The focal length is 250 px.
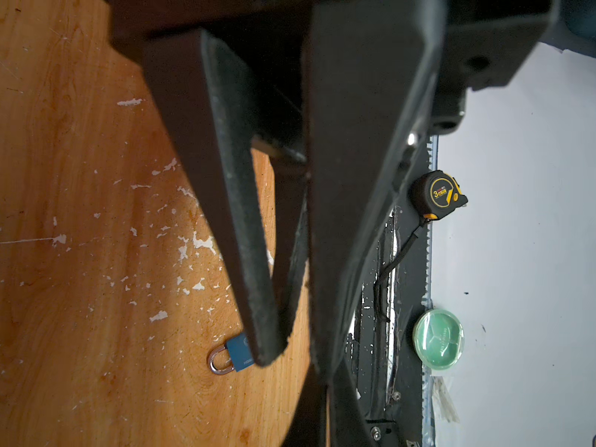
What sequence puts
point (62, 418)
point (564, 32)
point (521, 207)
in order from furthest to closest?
point (564, 32) > point (521, 207) > point (62, 418)

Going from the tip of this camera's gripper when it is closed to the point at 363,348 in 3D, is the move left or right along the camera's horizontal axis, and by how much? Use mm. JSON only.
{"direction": "right", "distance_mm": 82}

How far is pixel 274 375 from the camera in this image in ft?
1.10

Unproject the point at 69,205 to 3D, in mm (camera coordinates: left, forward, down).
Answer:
(269, 332, -21)

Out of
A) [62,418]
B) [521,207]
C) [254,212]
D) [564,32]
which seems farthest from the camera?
[564,32]

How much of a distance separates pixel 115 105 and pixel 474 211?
523 millimetres

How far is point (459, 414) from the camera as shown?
0.35 m

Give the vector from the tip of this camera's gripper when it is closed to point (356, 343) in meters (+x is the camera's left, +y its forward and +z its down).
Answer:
(-0.073, 0.252, 0.108)

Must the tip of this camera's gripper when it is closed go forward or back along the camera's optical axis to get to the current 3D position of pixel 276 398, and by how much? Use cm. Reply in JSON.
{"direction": "forward", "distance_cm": 23.9}

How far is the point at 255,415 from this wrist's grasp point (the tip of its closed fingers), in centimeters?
30.2

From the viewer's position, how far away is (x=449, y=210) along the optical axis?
0.33 meters

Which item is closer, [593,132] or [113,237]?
[113,237]

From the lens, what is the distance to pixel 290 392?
336 mm

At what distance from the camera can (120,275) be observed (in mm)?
331

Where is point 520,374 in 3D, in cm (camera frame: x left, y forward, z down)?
(-34.4, 35.7, 21.9)

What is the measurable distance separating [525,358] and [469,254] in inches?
7.00

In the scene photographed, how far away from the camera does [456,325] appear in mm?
335

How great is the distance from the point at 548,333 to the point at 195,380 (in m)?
0.53

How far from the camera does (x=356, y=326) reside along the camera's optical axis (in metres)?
0.35

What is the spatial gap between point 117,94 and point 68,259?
19.7 centimetres

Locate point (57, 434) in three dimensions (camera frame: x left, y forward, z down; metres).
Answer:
(0.261, 0.318, 0.217)

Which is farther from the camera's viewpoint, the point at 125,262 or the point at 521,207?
the point at 521,207

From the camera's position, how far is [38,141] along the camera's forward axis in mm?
334

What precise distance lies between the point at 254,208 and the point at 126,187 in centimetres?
34.1

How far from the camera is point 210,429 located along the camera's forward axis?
328mm

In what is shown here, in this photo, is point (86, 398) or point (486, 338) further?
point (486, 338)

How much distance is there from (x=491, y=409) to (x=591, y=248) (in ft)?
1.02
